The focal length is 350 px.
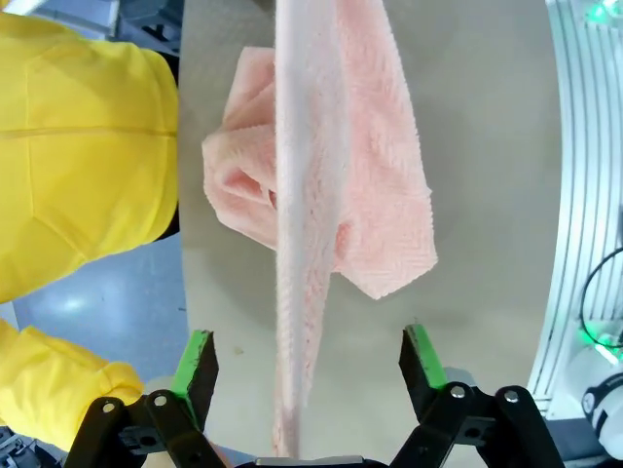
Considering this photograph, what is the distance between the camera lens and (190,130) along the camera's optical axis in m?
0.54

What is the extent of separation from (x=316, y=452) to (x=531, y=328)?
1.472 feet

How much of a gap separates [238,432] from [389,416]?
12.14 inches

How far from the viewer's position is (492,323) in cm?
46.6

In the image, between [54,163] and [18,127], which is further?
[54,163]

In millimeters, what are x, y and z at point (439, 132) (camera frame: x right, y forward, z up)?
(175, 442, 145)

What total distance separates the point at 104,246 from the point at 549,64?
2.352ft

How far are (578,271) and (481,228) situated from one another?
302 millimetres

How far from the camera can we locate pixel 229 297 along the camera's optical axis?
22.67 inches

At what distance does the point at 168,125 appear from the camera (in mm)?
535

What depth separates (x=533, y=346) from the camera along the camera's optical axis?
17.82 inches

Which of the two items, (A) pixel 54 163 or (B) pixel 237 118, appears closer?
(A) pixel 54 163

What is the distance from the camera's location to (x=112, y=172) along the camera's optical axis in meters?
0.44

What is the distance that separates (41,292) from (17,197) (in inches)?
98.17

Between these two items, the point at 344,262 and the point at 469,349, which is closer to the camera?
the point at 344,262

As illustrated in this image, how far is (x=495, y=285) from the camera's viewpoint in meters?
0.46

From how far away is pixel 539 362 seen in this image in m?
0.59

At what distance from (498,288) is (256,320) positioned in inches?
15.07

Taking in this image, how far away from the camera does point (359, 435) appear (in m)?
0.56

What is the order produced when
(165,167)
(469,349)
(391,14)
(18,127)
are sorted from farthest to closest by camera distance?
1. (165,167)
2. (469,349)
3. (391,14)
4. (18,127)

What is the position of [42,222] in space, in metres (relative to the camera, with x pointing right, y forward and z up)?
(-0.329, 0.345, 0.021)

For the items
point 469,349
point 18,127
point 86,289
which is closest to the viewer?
point 18,127

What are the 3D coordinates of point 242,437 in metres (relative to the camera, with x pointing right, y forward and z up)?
(-0.138, 0.634, -0.402)
